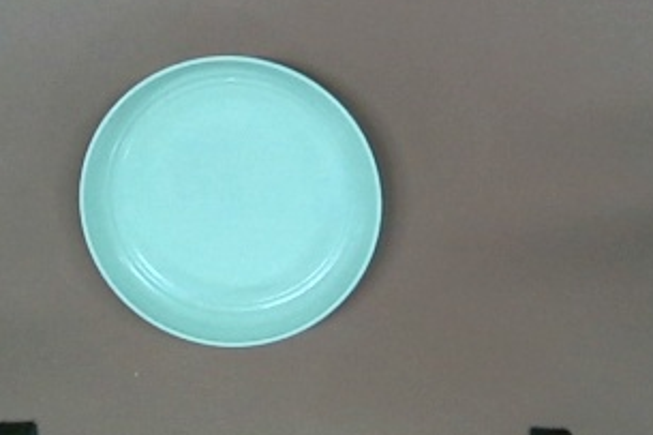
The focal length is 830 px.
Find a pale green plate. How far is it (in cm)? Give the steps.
Location: (232, 200)
Edges: (78, 201), (382, 201)
Apparent size = 382 − 78 = 304 px
Physical size ≈ 20.1 cm
Depth = focal length × physical size ÷ apparent size = 830 × 20.1 ÷ 304 = 54.9 cm
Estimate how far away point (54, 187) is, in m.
0.570
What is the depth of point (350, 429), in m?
0.607
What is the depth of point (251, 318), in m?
0.575
